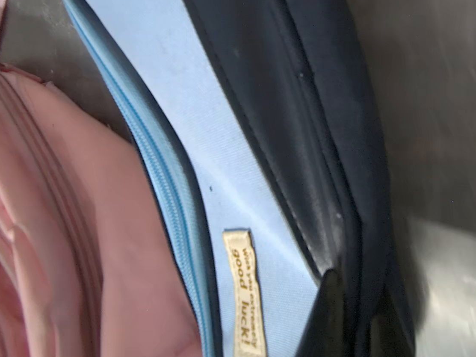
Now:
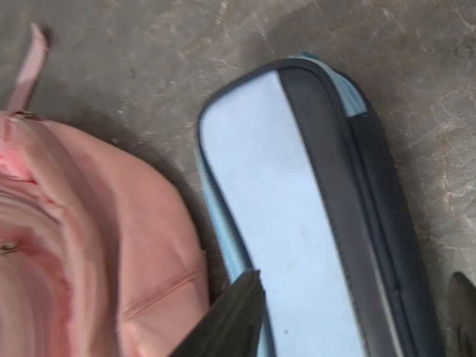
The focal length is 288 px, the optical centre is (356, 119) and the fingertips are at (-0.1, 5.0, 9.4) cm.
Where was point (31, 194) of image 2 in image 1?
out of view
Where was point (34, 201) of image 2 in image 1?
out of view
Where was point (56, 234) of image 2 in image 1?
[10, 263]
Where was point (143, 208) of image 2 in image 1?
[135, 232]
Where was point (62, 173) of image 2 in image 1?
[28, 159]
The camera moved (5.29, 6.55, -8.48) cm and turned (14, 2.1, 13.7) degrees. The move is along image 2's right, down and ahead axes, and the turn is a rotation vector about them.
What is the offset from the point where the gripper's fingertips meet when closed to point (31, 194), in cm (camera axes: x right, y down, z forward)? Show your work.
Match in image 1: out of view, so can't triangulate
Depth by eye ~ 20.9 cm
Right of the camera ~ -23.7 cm
Down from the camera ~ 5.1 cm
Offset = (right, down, depth) - fingertips = (-23.7, 5.1, 20.9) - (-0.1, 5.0, 9.4) = (-23.6, 0.1, 11.5) cm
Would the fingertips close on that exact spot? no
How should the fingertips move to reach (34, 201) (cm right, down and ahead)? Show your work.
Match in image 1: out of view, so can't triangulate
Depth by eye ~ 20.6 cm
Right of the camera ~ -23.1 cm
Down from the camera ~ 5.5 cm
Offset = (right, down, depth) - fingertips = (-23.1, 5.5, 20.6) - (-0.1, 5.0, 9.4) = (-23.0, 0.5, 11.2) cm
Would the fingertips close on that exact spot? no
